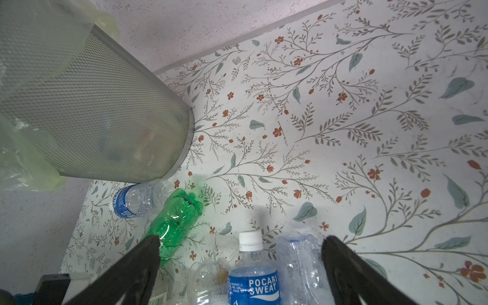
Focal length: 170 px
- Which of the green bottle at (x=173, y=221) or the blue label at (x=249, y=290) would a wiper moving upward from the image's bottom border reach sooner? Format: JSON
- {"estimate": "the blue label"}
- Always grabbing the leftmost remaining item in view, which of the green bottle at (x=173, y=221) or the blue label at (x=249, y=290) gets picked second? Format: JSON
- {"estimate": "the blue label"}
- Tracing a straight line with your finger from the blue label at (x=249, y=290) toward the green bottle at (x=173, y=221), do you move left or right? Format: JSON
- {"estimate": "left"}
